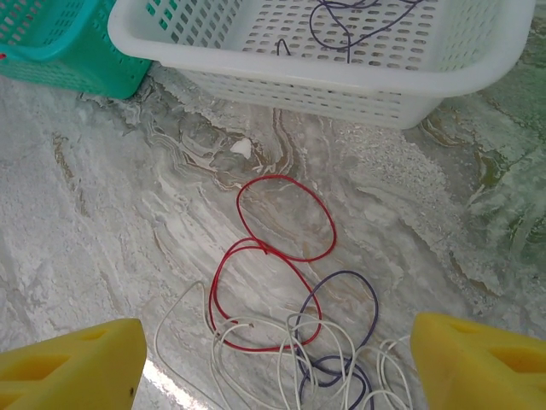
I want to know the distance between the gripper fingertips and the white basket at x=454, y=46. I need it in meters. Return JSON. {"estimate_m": 0.246}
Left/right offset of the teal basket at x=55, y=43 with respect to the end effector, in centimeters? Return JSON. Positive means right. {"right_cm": -16.4}
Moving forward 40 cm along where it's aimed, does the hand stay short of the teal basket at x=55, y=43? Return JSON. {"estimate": false}
